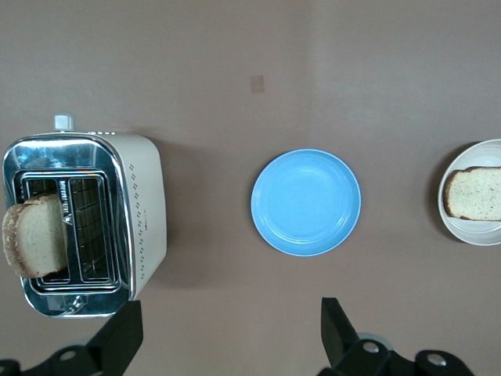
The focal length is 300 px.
Prompt: Sorting by position in the frame with the lowest in the image listed first, which of the bread slice at (34, 231) or the toaster at (103, 174) comes first?
Response: The bread slice.

Prompt: For the bread slice at (34, 231) to stay on its side of the gripper but get farther away, must it move right or left in the camera's view?
Response: Left.

Prompt: Which way should the toaster at (103, 174) slide to get farther from the centre of the photo, right or left?
Response: Left.

Prompt: To centre the bread slice at (34, 231) in the shot, which way should the camera pan, left or right?
Response: Left.

